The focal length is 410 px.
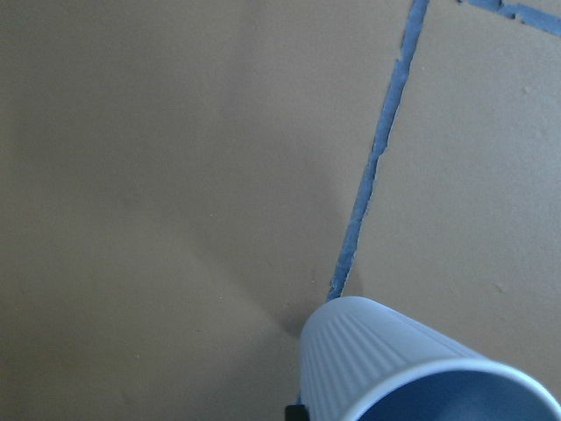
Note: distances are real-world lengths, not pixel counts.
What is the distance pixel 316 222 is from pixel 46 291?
0.160 metres

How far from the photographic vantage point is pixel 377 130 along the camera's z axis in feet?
0.791

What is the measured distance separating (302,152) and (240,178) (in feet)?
0.129

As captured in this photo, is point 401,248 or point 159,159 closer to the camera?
point 159,159

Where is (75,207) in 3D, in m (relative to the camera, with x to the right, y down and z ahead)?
(-0.114, -0.003, 0.227)

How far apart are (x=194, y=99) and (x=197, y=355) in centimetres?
15.1

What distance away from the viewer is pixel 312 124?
0.236 metres

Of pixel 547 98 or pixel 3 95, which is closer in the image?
pixel 3 95

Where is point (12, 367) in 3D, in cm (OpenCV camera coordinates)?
(-15.6, 8.9, 23.5)

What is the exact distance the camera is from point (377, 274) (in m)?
0.254

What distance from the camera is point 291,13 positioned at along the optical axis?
22.5 cm

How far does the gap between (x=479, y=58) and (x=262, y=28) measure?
0.130m

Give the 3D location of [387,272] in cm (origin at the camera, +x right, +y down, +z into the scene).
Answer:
(6.7, 3.7, 25.5)

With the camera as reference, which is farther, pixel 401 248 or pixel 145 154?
pixel 401 248

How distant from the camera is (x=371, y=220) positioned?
24.9cm

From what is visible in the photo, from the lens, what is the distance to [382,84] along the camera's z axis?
23.8 centimetres

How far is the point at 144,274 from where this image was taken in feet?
0.777

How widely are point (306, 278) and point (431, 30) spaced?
16.3 centimetres

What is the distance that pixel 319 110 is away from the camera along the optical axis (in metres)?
0.235

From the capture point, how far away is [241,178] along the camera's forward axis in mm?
236

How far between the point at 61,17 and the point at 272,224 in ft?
0.515
